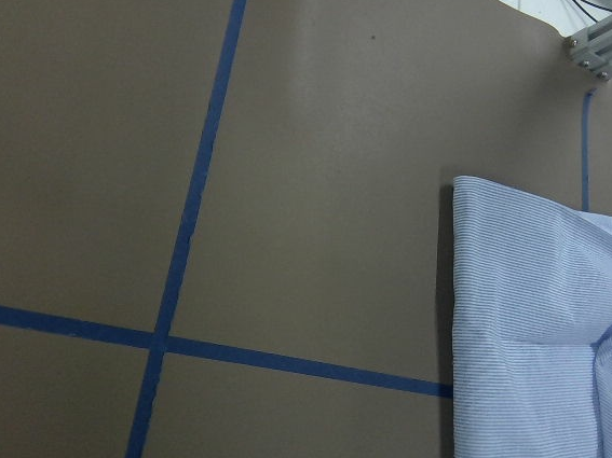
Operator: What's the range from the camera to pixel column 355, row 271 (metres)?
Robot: 0.384
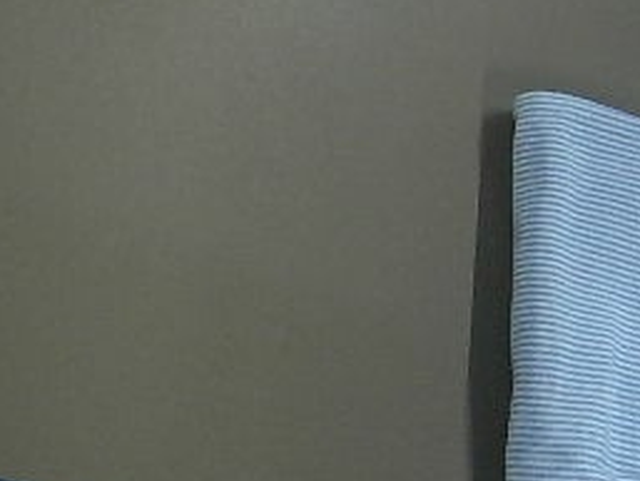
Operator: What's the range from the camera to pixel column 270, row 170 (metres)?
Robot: 0.390
